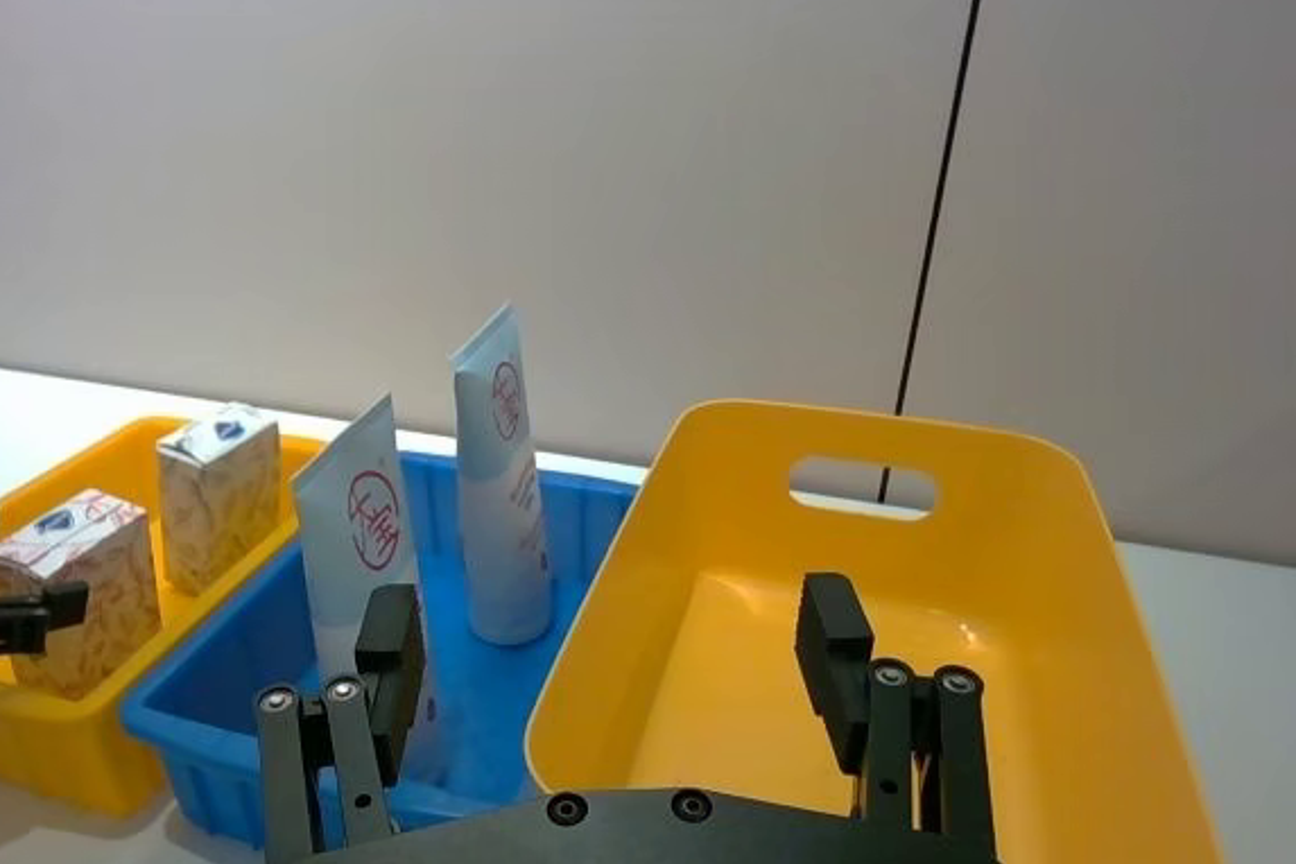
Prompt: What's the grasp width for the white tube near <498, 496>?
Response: Just about 3.7 cm.

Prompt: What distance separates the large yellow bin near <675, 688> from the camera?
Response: 45.9 cm, roughly.

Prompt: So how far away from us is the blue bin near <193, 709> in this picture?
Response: I'd say 37.1 cm.

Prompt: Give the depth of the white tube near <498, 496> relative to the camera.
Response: The camera is 42.2 cm from the white tube near <498, 496>.

